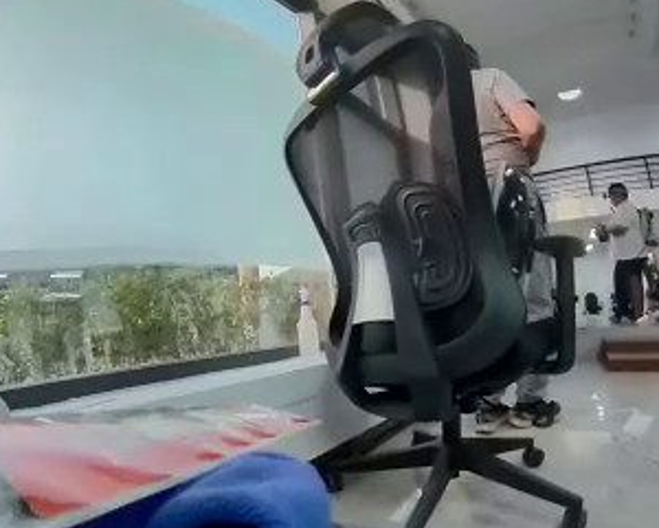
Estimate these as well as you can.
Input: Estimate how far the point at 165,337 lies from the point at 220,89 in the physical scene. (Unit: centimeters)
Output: approximately 105.6 cm
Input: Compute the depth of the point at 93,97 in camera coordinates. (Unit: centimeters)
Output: approximately 92.3 cm
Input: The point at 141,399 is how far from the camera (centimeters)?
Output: approximately 60.6 cm
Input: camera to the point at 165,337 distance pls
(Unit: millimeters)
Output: approximately 990 mm
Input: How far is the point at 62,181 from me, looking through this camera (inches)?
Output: approximately 32.1 in
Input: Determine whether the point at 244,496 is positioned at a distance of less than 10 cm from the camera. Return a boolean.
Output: true
